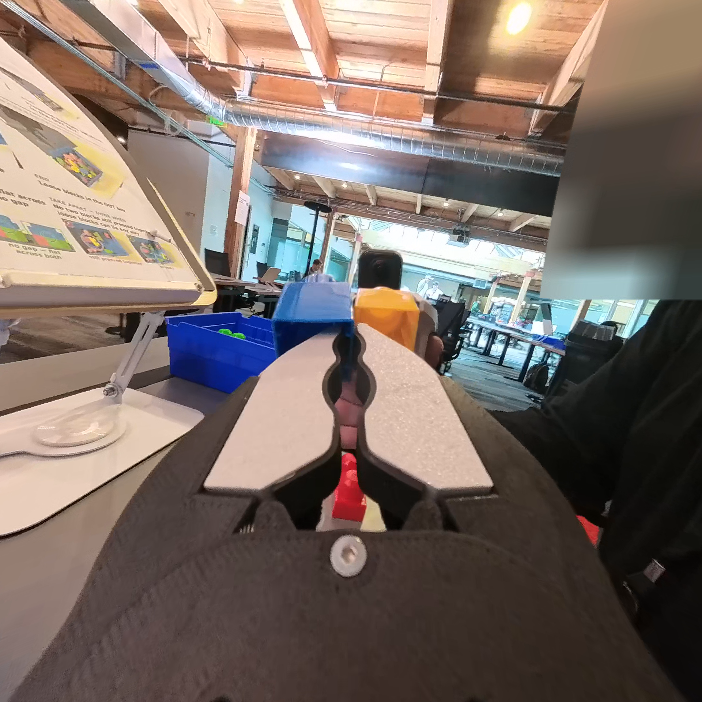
sensor-to-blue bin at (220, 353) distance (m) ... 0.472
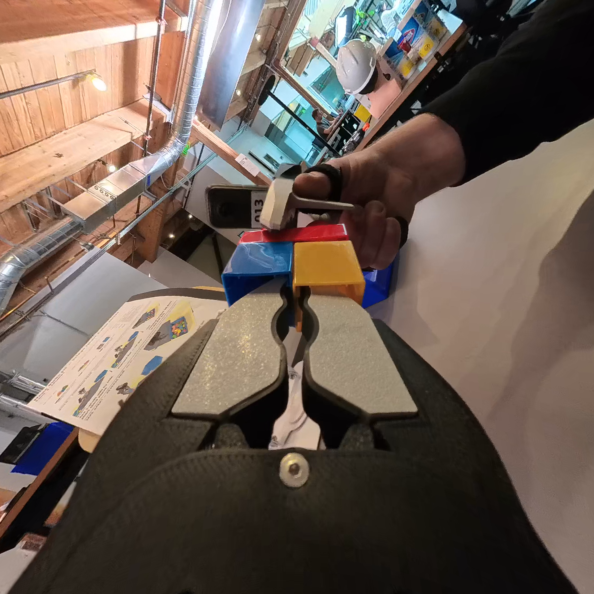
sensor-to-smooth pale table at (482, 289) distance (m) ... 0.308
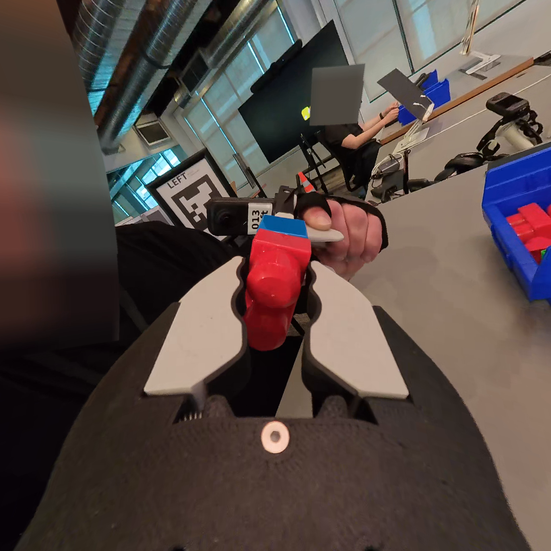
sensor-to-red block at (274, 286) distance (m) ... 0.113
